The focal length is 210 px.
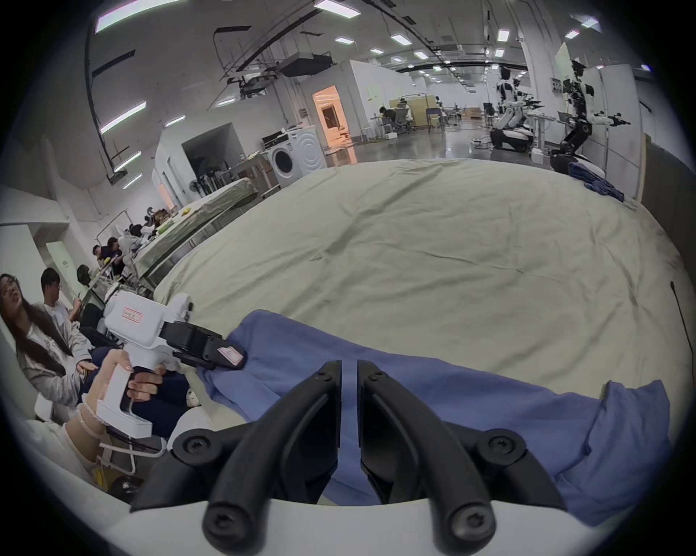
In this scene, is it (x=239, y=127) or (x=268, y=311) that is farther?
(x=239, y=127)

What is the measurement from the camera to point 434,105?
4495 mm

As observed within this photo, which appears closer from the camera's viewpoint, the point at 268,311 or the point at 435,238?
the point at 268,311

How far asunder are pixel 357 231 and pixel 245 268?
10.91 inches

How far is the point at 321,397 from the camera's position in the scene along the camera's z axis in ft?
0.236

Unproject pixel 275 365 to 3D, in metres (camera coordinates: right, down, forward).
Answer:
(-0.092, 0.109, 0.236)

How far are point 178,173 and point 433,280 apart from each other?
23.627 feet

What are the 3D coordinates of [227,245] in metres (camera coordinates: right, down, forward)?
(-0.408, -0.110, 0.618)

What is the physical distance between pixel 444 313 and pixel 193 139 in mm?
7478

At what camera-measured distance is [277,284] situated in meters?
0.372

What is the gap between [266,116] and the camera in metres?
5.500

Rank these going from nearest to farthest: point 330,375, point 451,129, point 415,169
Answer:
point 330,375 → point 415,169 → point 451,129

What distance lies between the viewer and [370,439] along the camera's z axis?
0.231 feet

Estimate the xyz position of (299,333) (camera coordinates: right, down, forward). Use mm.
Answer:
(-64, 72, 259)

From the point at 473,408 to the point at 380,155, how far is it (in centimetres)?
435.0

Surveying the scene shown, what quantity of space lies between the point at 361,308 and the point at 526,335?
0.712 ft

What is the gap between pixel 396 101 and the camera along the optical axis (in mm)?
5018

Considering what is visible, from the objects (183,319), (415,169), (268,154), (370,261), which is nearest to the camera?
(183,319)

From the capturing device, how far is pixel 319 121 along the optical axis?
5938mm

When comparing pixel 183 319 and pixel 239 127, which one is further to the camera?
pixel 239 127

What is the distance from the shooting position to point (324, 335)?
0.823ft

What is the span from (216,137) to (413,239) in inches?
315.77

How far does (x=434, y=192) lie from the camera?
1.650 ft
